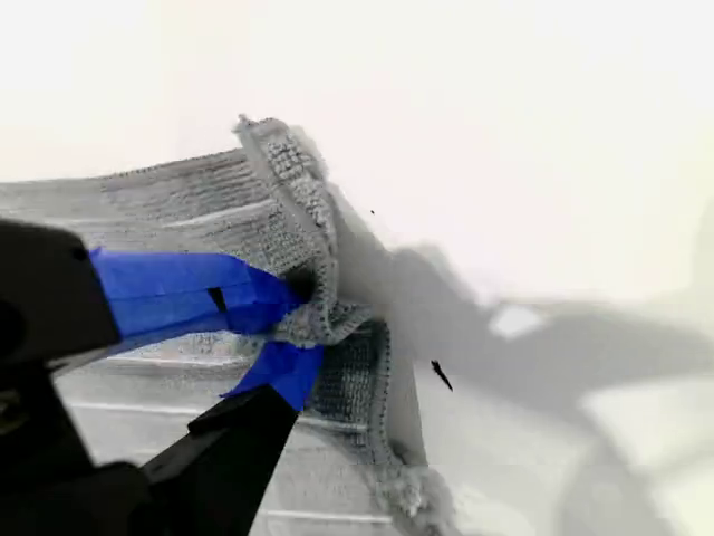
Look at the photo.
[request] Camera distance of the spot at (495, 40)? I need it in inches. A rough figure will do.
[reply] 5 in
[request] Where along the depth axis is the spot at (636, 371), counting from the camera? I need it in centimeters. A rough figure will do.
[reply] 13 cm
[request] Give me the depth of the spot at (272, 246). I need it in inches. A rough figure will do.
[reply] 6 in
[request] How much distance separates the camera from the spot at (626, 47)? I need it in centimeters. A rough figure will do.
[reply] 12 cm
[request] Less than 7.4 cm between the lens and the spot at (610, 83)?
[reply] no
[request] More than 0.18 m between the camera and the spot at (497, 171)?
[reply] no
